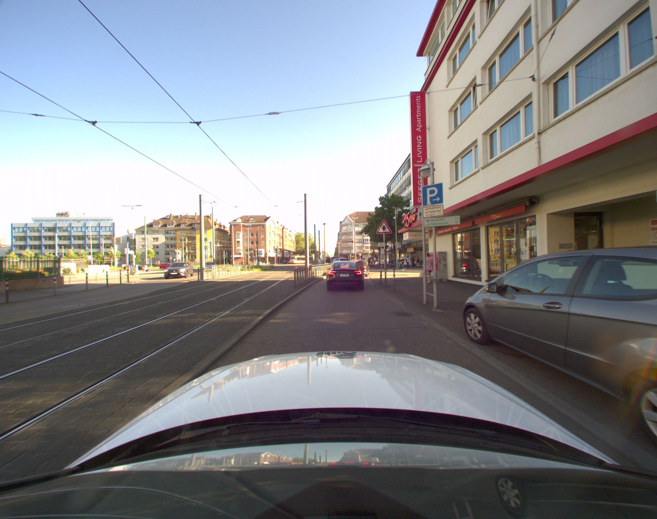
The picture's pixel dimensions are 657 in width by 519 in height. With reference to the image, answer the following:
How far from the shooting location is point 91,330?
5.36m

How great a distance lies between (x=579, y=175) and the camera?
6.02 m

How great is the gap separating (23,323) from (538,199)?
583 inches

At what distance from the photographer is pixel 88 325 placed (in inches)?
234

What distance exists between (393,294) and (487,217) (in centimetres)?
478

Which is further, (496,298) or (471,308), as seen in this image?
(471,308)

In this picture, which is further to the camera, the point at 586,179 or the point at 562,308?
the point at 586,179

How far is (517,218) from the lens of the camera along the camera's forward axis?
879 cm

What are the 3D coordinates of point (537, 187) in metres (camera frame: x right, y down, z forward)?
(5.82, -1.98, 7.00)

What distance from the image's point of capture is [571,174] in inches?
233

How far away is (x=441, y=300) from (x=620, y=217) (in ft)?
18.4

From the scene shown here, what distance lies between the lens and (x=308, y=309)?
24.7ft

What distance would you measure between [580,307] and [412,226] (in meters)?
13.2

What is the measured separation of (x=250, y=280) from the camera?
17.2m

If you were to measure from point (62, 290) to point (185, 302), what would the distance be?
11578mm

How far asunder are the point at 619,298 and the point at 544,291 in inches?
30.4

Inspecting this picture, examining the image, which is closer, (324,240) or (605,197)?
(605,197)

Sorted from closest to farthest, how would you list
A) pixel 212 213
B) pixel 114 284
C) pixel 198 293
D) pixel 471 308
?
pixel 471 308
pixel 198 293
pixel 114 284
pixel 212 213

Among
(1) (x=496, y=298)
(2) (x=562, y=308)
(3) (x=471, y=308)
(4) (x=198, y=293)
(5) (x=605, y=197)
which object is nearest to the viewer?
(2) (x=562, y=308)

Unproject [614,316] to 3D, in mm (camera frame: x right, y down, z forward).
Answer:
(2467, 507, 2154)

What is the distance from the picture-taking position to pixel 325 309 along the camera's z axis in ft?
24.7

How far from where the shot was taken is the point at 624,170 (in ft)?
18.0

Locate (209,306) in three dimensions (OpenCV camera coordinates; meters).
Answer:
(-3.95, 1.53, 7.86)
